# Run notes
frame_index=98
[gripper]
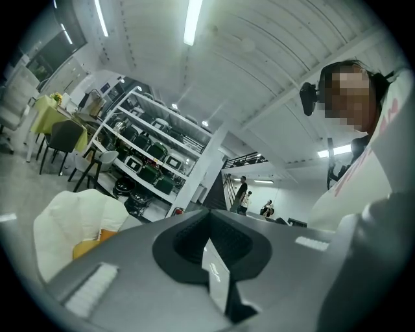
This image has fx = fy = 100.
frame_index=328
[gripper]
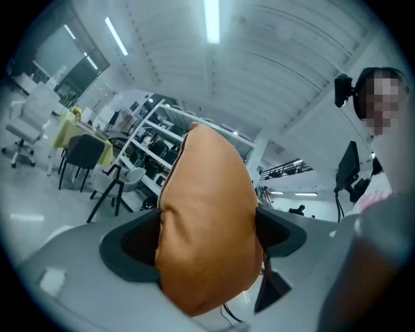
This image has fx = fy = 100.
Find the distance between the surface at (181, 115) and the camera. 1.59 m
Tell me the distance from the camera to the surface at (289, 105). 1.31 m
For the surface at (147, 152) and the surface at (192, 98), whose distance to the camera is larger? the surface at (192, 98)
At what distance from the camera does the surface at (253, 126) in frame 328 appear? 2.06 m
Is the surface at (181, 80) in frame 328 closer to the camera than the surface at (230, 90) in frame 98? no
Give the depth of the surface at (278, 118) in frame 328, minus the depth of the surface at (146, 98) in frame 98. 0.24 m
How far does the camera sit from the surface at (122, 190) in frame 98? 1.26 m
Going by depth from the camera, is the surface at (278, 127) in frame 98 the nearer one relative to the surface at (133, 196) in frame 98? no
